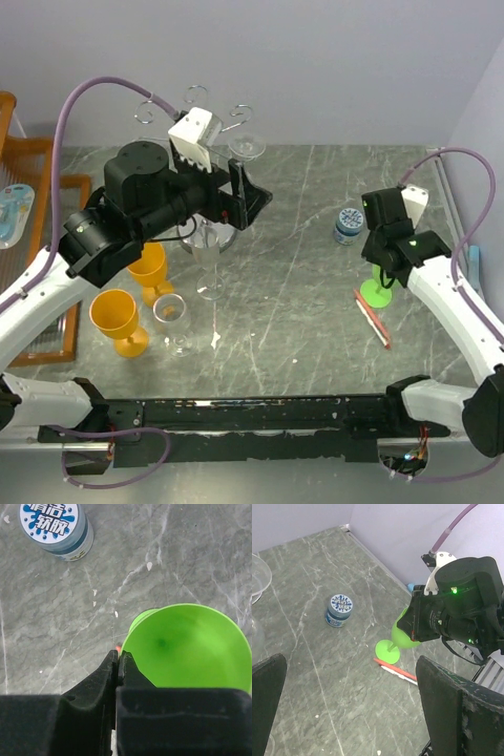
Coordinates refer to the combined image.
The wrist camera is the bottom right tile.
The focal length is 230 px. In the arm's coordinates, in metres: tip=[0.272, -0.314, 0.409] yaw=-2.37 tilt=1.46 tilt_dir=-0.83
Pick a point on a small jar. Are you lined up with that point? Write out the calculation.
Small jar: at (340, 610)
Spot straight below the gripper: (299, 738)
Offset right in the image ≈ 0.050 m
Offset up in the image ≈ 0.286 m
Image right, in the arm's axes = (cos(yaw), sin(yaw)) = (cos(-2.37), sin(-2.37)) = (-0.717, -0.697)
Image up, in the arm's axes = (-sin(yaw), cos(yaw)) = (0.697, -0.717)
Move = offset right × image right + offset up × image up = 0.050 × (-0.717, -0.697) + 0.286 × (0.697, -0.717) = (0.163, -0.240) m
Goal = tip + move = (0.272, -0.314) + (0.163, -0.240) = (0.435, -0.554) m
Length of the move = √(0.163² + (-0.240)²) = 0.290 m
Lined up (within 0.02 m)? 0.290 ≥ 0.02, so no
